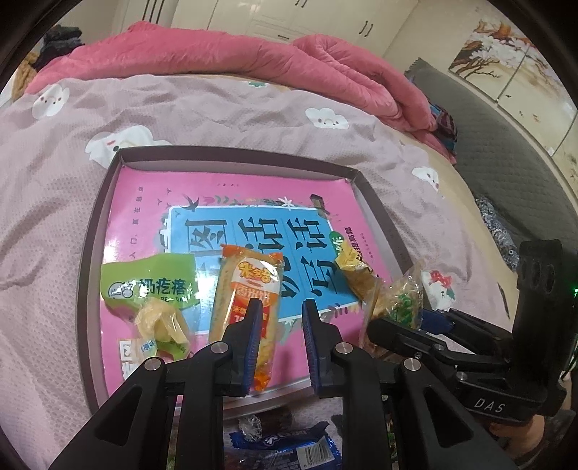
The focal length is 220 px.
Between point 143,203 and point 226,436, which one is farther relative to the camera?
point 143,203

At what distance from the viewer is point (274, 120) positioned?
310 millimetres

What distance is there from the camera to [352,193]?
0.280 meters

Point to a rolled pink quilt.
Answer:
(253, 54)

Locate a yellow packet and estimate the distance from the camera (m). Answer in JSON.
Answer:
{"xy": [352, 268], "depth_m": 0.184}

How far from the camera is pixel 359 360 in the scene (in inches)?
2.71

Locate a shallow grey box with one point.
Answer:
(87, 260)

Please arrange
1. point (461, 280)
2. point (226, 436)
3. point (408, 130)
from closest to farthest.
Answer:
point (226, 436)
point (461, 280)
point (408, 130)

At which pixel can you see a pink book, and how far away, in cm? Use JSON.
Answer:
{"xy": [145, 203], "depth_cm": 17.0}

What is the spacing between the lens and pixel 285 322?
0.543 feet

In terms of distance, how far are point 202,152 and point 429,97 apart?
176.6cm

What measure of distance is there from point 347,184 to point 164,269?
24.2 cm

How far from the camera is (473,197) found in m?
0.906

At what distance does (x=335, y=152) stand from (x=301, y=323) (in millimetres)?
257

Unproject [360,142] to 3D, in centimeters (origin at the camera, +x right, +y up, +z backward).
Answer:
(14.7, 20.4, -38.2)

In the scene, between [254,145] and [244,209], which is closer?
[244,209]

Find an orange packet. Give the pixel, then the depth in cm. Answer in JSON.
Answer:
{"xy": [249, 286], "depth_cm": 14.4}

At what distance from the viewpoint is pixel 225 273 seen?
0.479 ft

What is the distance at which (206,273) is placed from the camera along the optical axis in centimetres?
16.3

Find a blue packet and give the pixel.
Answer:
(285, 445)

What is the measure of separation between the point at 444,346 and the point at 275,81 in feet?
2.286

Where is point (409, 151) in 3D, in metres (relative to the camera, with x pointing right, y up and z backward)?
(0.340, 0.263, -0.501)

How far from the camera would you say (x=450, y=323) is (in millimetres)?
136
